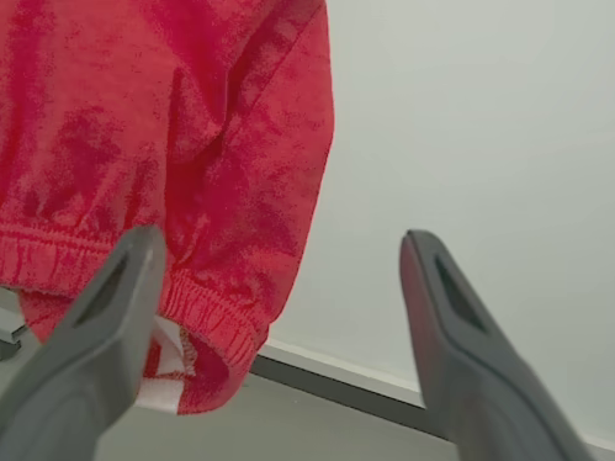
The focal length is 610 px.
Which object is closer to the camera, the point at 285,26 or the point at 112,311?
the point at 112,311

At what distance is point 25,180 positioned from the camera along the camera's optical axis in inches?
6.47

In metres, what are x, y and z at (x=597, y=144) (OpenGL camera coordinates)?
(0.274, 0.082, -0.572)

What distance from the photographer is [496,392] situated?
3.00 inches

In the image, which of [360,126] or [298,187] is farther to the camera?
[360,126]

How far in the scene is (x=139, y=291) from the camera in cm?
9.5

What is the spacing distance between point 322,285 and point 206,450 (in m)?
0.264

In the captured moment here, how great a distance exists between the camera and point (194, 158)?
0.192 metres

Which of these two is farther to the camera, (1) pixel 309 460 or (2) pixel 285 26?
(1) pixel 309 460

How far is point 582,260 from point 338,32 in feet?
1.145

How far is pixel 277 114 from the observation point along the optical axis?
7.43 inches

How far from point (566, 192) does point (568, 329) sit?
159 mm

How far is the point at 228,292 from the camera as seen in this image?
0.670 ft

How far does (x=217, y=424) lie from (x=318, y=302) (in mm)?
221

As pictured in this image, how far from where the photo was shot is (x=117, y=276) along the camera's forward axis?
3.78 inches

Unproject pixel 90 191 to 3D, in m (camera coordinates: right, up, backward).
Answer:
(-0.063, 0.011, -0.170)

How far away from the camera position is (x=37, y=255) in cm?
16.4

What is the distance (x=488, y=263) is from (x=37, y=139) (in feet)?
1.900

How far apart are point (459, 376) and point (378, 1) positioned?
584mm

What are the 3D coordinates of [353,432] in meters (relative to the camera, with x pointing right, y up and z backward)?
(0.059, -0.270, -0.811)

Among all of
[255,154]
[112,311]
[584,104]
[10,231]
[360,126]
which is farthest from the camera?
[360,126]

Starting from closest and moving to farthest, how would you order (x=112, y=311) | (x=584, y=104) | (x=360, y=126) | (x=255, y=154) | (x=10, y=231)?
1. (x=112, y=311)
2. (x=10, y=231)
3. (x=255, y=154)
4. (x=584, y=104)
5. (x=360, y=126)

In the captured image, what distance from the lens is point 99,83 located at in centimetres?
16.5
